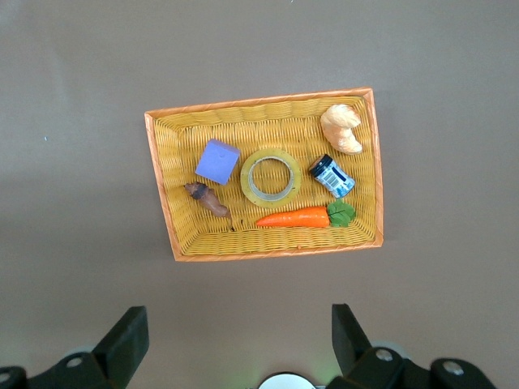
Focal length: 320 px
Input: What move in the plane at right angles to the fingers makes the tool tip face the block seen at column 217, row 160 head-on? In inches, please.
Output: left 2.4 and up 3.0
Input: to point at the tray seen at column 169, row 195 how must the gripper move in left right and up down
In inches, please.
Output: left 6.0 and up 0.5
Input: Report the horizontal and vertical correction that brings the gripper in line with the jar seen at column 332, row 176. In inches, please.
Output: right 5.6 and up 1.9
Input: What advance is still needed to bring the fingertips level with the block seen at column 217, row 160? In inches, please. Number only.
Output: 15.8
